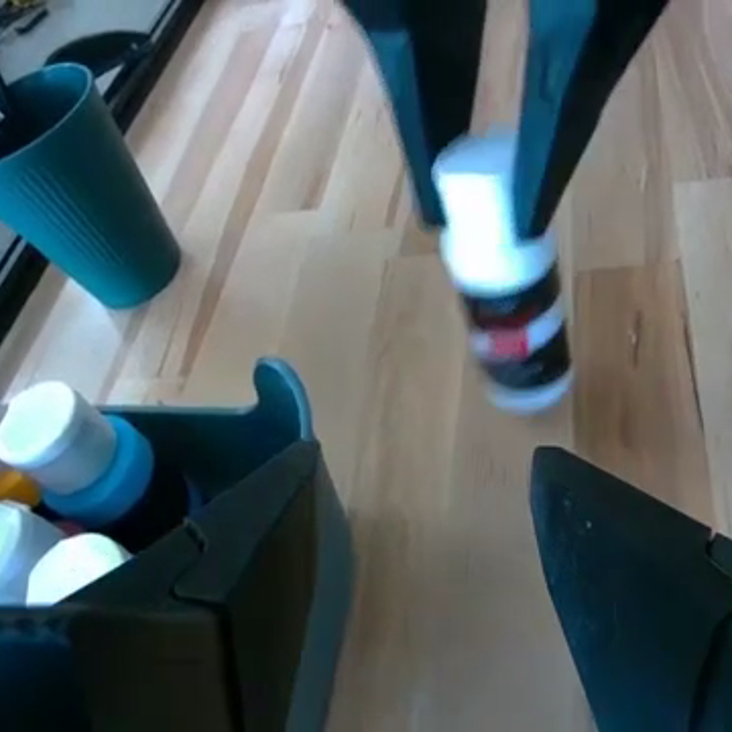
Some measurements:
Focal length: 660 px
* **tool-frame planar fingertip move to the small paint bottle at x=501, y=275:** right: 1 inch, up: 1 inch
* **the small paint bottle at x=501, y=275 approach-axis distance ahead of gripper:** 4 inches
